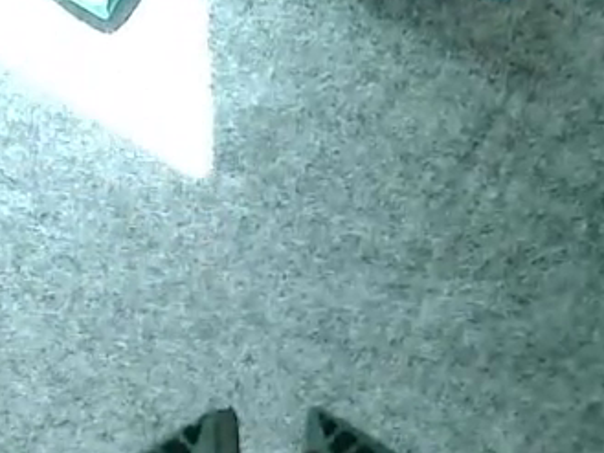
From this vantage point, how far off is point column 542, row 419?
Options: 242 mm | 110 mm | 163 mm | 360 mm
242 mm

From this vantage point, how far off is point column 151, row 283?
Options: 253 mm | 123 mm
253 mm

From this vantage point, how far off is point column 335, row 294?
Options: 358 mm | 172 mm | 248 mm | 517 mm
248 mm

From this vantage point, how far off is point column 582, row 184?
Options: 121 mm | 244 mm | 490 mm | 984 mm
244 mm

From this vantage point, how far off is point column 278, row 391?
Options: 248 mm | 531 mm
248 mm

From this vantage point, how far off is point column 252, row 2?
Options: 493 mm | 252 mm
252 mm

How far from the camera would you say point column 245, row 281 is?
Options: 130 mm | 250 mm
250 mm

